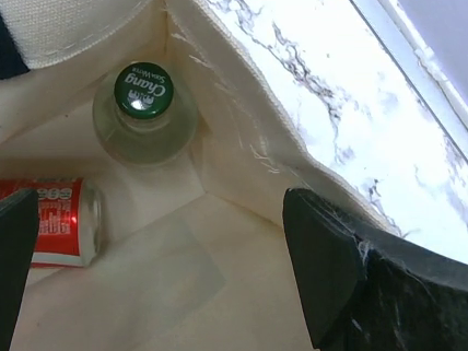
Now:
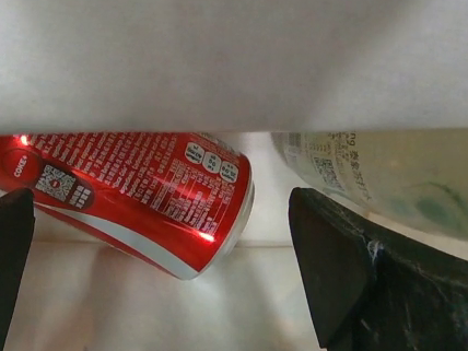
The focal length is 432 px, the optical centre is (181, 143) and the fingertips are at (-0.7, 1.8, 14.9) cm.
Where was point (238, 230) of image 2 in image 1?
[86, 220]
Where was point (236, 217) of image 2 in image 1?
[78, 215]
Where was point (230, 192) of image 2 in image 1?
[68, 204]
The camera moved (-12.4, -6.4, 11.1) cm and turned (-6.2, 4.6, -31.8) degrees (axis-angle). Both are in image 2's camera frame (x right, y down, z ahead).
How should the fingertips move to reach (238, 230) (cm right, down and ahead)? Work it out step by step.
Match in image 1: (86, 220)
Lens distortion: small
Without the rotation = (86, 220) rotated by (6.2, -4.6, 31.8) degrees = (37, 104)
Disparity in x = 37 − 238 = -201 px
Pixels from centre = 37 − 181 = -144 px
Depth = (focal length × move right − pixels from centre × move ahead) / disparity = (432 × (-12.4) − (-144) × 11.1) / (-201) = (-5356.8 − (-1598.4)) / (-201) = -3758.4 / (-201) = 18.7 cm
Right of the camera = (x − centre x) × depth / focal length = (238 − 181) × 18.7 / 432 = 2.5 cm
Down from the camera = (y − centre y) × depth / focal length = (230 − 143) × 18.7 / 432 = 3.8 cm
Offset = (right, down, depth) − fingertips = (2.5, 3.8, 18.7) − (-0.7, 1.8, 14.9) = (3.2, 2.0, 3.8) cm
Between the fingers? no
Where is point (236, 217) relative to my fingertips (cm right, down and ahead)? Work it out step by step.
Match in image 1: (78, 215)
Lens distortion: small
Without the rotation = (78, 215) rotated by (6.2, -4.6, 31.8) degrees = (32, 96)
Disparity in x = 32 − 236 = -204 px
Pixels from centre = 32 − 181 = -149 px
Depth = (focal length × move right − pixels from centre × move ahead) / disparity = (432 × (-12.4) − (-149) × 11.1) / (-204) = (-5356.8 − (-1653.9)) / (-204) = -3702.9 / (-204) = 18.2 cm
Right of the camera = (x − centre x) × depth / focal length = (236 − 181) × 18.2 / 432 = 2.3 cm
Down from the camera = (y − centre y) × depth / focal length = (217 − 143) × 18.2 / 432 = 3.1 cm
Offset = (right, down, depth) − fingertips = (2.3, 3.1, 18.2) − (-0.7, 1.8, 14.9) = (3.0, 1.3, 3.3) cm
Between the fingers? no
